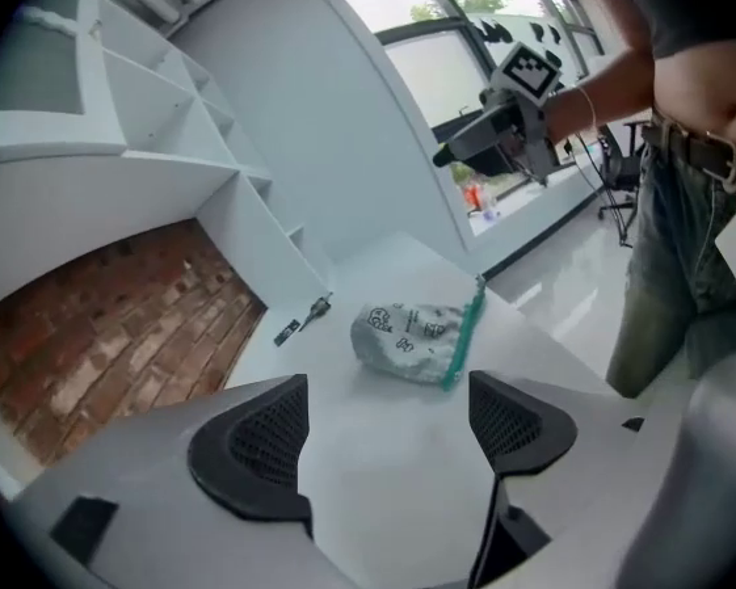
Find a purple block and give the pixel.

I can't answer that: there isn't a purple block in the photo.

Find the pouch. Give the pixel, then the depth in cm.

(x=407, y=337), 29.5 centimetres

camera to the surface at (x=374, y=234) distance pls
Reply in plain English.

Maybe 106.7 centimetres.

